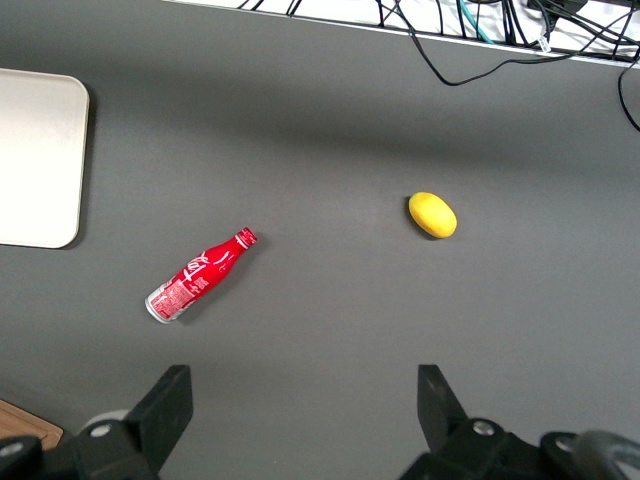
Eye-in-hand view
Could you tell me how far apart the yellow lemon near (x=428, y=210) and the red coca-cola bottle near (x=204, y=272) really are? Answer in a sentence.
distance from the yellow lemon near (x=428, y=210) to the red coca-cola bottle near (x=204, y=272) is roughly 13.2 in
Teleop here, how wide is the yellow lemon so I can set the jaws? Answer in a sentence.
A grasp on the yellow lemon requires a jaw opening of about 1.9 in.
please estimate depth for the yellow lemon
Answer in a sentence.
Looking through the camera, the yellow lemon is about 22.8 in away.
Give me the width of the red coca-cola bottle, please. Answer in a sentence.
Width-wise, the red coca-cola bottle comes in at 1.9 in.
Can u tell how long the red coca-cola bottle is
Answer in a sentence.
The physical length of the red coca-cola bottle comes to roughly 7.3 in.
